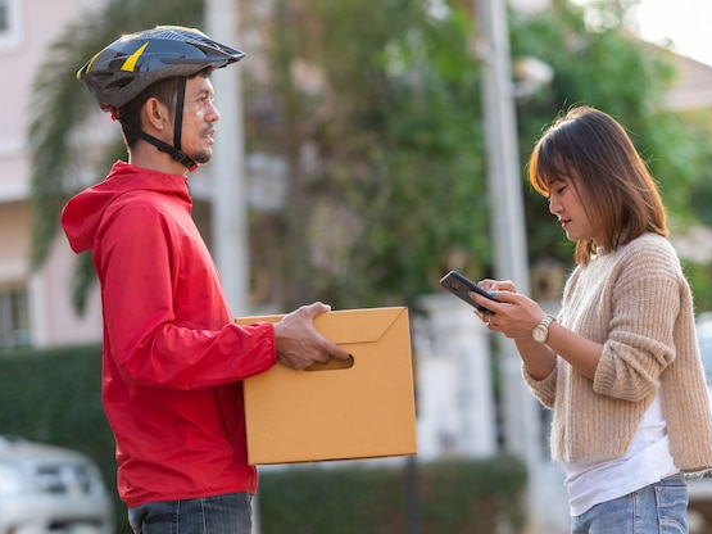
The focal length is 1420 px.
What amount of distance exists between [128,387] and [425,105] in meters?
14.0

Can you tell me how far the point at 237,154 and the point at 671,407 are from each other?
795 centimetres

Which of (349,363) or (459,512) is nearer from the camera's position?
(349,363)

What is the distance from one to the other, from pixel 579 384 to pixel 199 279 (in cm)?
103

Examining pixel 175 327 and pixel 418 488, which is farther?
pixel 418 488

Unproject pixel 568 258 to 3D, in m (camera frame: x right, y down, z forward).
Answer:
(3.02, -0.12, 20.06)

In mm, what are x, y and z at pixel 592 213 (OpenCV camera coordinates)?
(613, -138, 3677)

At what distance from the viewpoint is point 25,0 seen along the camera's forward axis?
16130mm

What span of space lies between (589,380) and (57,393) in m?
9.67

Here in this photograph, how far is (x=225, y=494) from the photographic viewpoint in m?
3.34

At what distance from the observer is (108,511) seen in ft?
36.0

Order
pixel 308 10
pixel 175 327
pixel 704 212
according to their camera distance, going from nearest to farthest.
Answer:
1. pixel 175 327
2. pixel 308 10
3. pixel 704 212

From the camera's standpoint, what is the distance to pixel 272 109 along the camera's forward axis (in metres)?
15.9

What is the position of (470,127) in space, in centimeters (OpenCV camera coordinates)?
(138, -169, 1717)

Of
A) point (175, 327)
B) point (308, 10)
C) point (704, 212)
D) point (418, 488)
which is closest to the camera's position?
point (175, 327)

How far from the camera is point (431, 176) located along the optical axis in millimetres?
16171

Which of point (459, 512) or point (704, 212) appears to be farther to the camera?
point (704, 212)

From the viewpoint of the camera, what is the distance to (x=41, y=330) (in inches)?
633

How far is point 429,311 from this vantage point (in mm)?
15530

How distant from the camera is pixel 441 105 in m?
17.1

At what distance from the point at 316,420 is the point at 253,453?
0.17 m

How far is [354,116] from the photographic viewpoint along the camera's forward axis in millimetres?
16750

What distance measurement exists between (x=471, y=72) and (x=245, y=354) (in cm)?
1184
